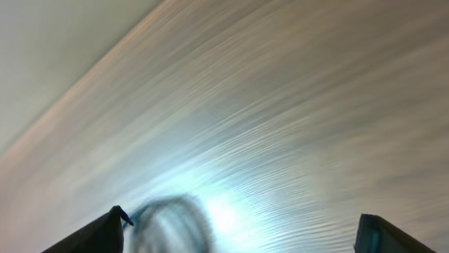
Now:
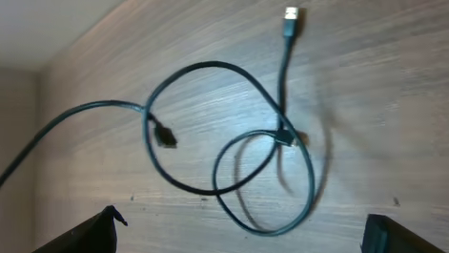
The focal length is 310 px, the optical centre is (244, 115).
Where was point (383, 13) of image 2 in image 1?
[224, 115]
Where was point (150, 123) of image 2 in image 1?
hidden
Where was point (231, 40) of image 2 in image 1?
[123, 152]
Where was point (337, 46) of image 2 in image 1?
[200, 144]
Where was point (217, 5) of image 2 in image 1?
[109, 123]
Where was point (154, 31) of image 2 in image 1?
[59, 152]
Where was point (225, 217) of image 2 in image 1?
out of view
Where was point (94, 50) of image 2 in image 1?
[4, 179]
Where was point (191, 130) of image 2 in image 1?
hidden
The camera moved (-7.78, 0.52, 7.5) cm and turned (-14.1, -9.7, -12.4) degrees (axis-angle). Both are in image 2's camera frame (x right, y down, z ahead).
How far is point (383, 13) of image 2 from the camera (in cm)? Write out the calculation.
In image 1: (224, 115)
Lens distortion: small
Without the rotation = (224, 115) rotated by (14.1, 9.7, 12.4) degrees = (286, 39)
Disparity in x = 286 - 383 = -97 px
Pixels from centre = 286 - 244 = 42 px
Depth = (focal length × move right - pixels from centre × move ahead) / disparity = (310 × (-7.78) - 42 × 7.5) / (-97) = (-2411.8 - 315) / (-97) = -2726.8 / (-97) = 28.1 cm
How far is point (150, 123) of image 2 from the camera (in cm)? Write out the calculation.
In image 1: hidden, so can't triangulate
Depth ≈ 51.7 cm
